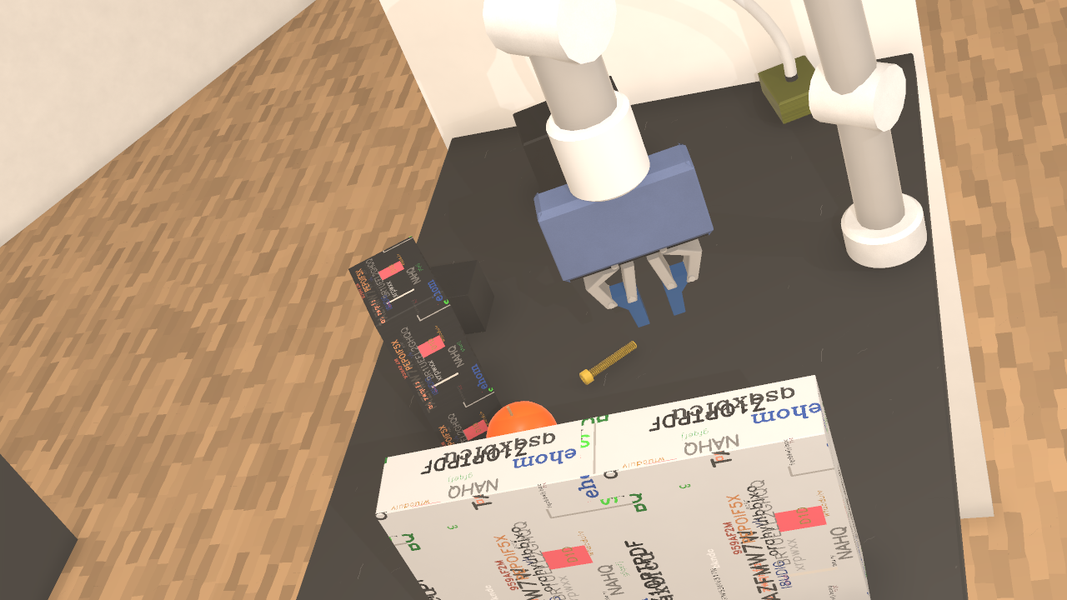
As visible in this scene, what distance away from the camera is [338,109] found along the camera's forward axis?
3.337 m

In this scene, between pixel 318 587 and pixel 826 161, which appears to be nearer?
pixel 318 587

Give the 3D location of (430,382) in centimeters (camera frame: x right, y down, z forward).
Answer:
(-8.6, 6.8, 106.2)

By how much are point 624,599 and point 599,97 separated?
1.139 ft

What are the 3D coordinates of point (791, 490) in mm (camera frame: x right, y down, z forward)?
(160, 118, 793)

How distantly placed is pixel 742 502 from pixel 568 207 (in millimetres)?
216

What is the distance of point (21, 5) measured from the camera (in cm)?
326.3

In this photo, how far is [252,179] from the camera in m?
3.215

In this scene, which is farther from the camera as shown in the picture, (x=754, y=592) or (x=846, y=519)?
(x=754, y=592)

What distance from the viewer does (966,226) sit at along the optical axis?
2.264 metres

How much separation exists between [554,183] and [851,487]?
1.602 ft

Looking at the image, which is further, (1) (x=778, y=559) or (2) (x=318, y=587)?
(2) (x=318, y=587)

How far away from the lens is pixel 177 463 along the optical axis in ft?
8.184

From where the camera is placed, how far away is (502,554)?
33.48 inches

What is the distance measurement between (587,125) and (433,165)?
2242 millimetres

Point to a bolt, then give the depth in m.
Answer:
[606,362], 1.123 m

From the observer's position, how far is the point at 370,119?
10.640 feet

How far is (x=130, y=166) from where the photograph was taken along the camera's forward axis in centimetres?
348.7
